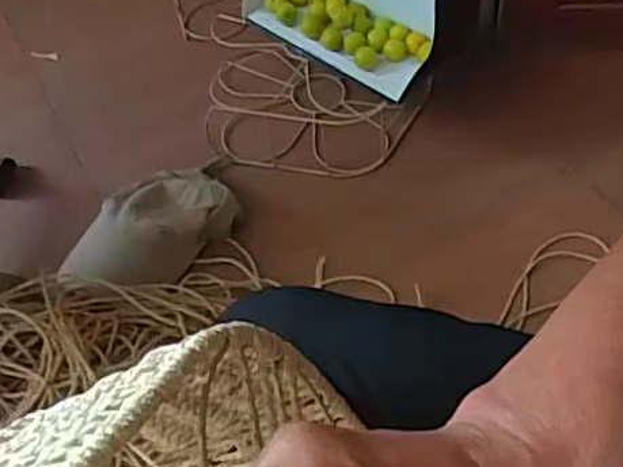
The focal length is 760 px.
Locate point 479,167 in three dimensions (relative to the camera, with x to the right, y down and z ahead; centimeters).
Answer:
(24.4, -9.5, 108.2)

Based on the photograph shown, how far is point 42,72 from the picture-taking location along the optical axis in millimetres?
1257

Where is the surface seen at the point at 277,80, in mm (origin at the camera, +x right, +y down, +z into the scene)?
(-52, -242, 1205)

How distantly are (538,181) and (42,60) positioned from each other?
32.02 inches

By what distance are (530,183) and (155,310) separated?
21.50 inches

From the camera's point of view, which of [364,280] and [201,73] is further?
[201,73]

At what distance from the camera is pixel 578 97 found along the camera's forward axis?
116.8cm

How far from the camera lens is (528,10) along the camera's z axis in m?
1.096

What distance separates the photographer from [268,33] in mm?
1148

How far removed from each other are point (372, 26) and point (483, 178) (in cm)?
26.8

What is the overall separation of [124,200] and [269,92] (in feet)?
0.961

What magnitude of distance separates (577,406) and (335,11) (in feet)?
2.938

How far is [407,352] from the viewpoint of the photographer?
424 millimetres

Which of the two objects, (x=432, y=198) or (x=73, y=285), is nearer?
(x=73, y=285)

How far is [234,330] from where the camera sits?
1.103 ft

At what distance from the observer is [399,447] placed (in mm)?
242

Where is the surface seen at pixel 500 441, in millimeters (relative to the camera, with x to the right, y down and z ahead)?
(66, 72, 262)

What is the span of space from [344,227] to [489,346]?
653 millimetres

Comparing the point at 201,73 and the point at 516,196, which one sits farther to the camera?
the point at 201,73

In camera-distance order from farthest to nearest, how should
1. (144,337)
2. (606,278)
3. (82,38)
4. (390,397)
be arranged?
(82,38) > (144,337) > (390,397) > (606,278)

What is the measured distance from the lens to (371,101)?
116.1cm

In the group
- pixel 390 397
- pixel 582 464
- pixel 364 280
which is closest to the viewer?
pixel 582 464

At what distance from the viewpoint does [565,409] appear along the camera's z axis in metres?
0.269
